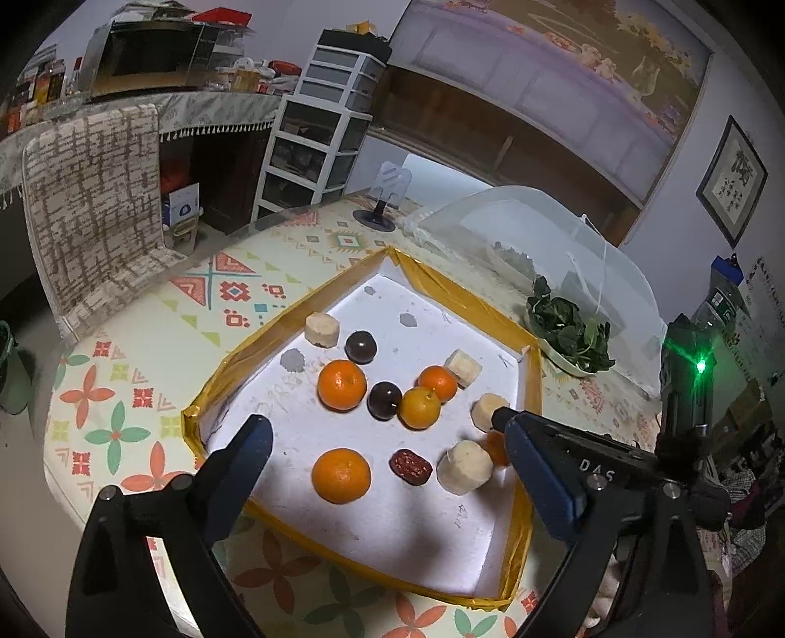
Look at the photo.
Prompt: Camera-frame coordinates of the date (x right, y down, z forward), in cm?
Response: [1.4, 9.1, 19.3]

